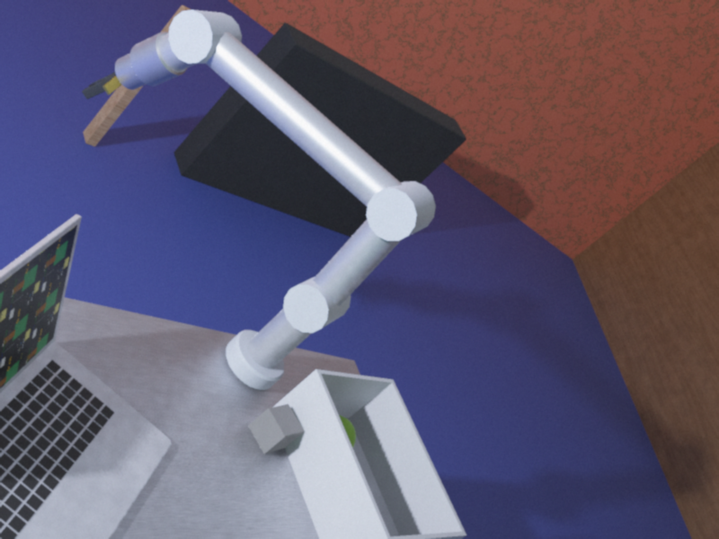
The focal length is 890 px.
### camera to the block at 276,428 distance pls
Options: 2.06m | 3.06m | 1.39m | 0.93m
1.39m

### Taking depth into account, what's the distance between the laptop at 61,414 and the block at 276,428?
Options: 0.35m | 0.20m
0.35m

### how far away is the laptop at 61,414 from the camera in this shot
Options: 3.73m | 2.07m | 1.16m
1.16m

